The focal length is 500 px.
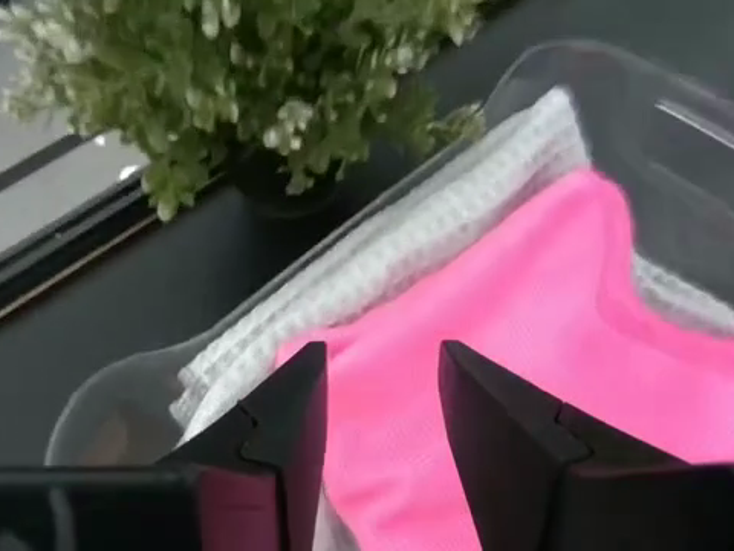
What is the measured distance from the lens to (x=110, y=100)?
0.153 meters

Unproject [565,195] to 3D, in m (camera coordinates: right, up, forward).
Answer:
(0.075, 0.031, 0.193)

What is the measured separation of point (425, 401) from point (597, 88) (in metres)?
0.279

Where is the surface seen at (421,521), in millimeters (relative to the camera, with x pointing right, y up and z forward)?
(17, -79, 160)

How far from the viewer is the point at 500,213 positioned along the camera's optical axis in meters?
0.193

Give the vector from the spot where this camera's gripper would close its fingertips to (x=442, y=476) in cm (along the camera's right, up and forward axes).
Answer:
(2.1, -4.6, 5.5)

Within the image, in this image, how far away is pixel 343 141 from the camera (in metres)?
0.167

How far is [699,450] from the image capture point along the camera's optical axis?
175 millimetres

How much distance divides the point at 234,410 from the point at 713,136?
360mm

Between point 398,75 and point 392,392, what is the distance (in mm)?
105

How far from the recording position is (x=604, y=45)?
0.362 meters

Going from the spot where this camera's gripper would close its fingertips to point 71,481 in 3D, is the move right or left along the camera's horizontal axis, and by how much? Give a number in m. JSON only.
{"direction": "left", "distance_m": 0.025}

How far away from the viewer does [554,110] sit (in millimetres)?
203

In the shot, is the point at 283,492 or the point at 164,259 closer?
the point at 283,492

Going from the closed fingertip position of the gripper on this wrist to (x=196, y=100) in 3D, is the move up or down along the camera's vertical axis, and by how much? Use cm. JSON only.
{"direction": "up", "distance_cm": 7.0}

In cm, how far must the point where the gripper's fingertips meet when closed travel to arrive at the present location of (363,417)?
6.0

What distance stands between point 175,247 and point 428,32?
0.660 feet

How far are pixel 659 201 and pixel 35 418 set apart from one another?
370mm

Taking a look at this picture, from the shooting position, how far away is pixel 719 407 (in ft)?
0.596

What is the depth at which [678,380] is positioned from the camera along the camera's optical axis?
18.5 cm

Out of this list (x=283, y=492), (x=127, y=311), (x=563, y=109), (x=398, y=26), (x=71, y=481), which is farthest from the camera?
(x=127, y=311)

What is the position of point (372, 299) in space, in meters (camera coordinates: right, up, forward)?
(0.002, -0.008, 0.174)

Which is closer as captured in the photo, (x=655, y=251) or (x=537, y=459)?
(x=537, y=459)

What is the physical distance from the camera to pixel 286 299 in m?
0.169

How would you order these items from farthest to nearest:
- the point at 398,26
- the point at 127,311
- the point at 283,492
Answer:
1. the point at 127,311
2. the point at 398,26
3. the point at 283,492

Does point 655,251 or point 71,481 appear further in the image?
point 655,251

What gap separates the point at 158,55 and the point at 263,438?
0.402ft
